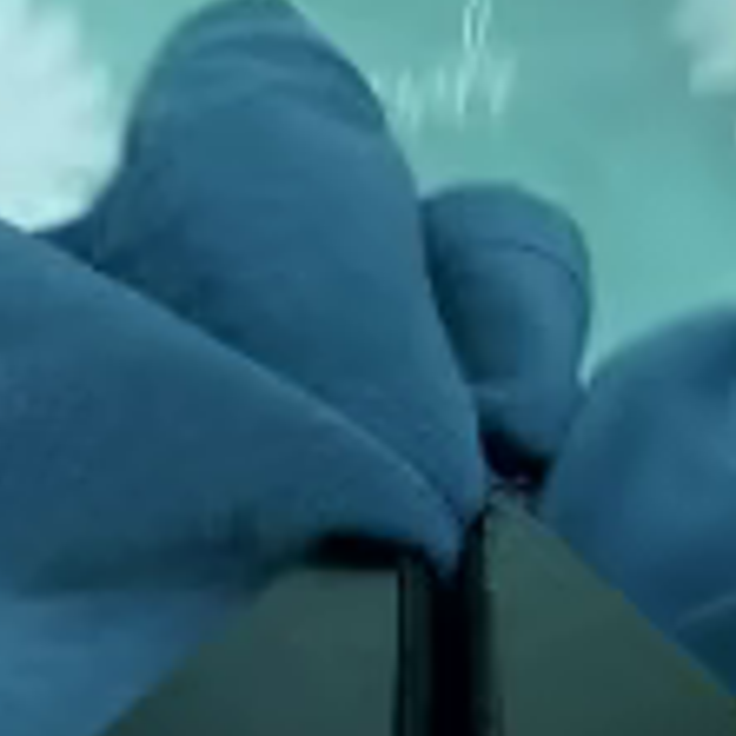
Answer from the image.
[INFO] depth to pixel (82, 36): 46.2 cm
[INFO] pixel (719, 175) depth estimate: 52.7 cm
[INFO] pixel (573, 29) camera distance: 51.2 cm
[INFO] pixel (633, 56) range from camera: 51.8 cm
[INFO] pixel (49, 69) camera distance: 45.8 cm
